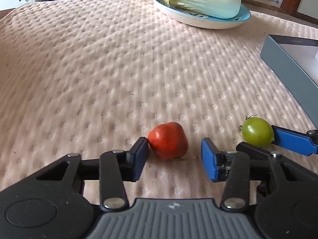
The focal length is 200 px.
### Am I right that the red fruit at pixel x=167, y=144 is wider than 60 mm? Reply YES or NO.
NO

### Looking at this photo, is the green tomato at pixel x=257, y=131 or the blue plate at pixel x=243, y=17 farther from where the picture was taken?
blue plate

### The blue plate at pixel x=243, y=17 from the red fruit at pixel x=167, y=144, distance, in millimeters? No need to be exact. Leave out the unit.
322

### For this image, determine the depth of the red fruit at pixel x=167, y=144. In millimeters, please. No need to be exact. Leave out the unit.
151

